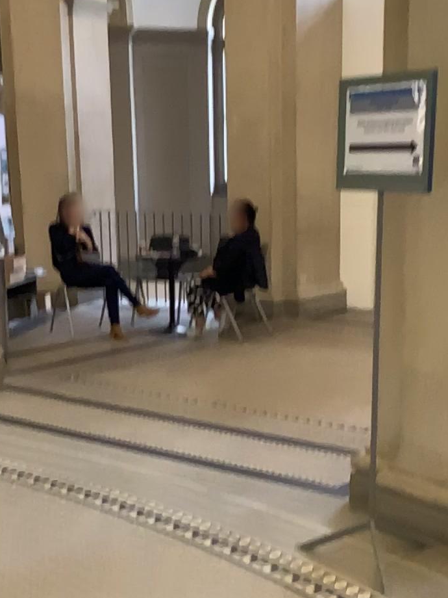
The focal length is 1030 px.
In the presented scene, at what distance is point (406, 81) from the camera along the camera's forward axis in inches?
144

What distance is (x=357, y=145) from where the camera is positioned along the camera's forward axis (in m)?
3.61

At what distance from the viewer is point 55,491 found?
4.79m

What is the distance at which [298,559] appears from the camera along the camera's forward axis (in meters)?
3.94

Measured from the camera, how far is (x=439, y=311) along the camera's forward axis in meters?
4.18

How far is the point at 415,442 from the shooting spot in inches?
171

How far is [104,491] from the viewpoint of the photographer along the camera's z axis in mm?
4764
